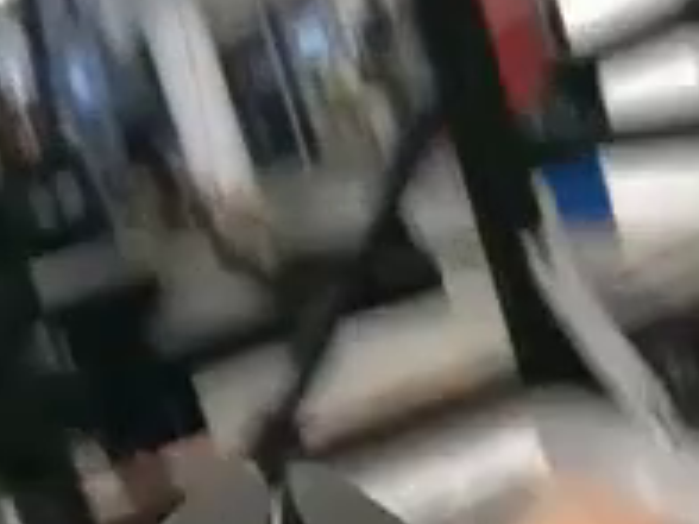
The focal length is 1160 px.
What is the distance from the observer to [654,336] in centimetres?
86.5

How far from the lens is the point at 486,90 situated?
2.866 ft

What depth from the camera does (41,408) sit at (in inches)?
28.75

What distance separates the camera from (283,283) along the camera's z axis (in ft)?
4.057

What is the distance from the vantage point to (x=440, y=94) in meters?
0.875

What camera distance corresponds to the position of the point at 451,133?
2.912 feet

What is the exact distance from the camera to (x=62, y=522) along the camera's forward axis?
2.537ft
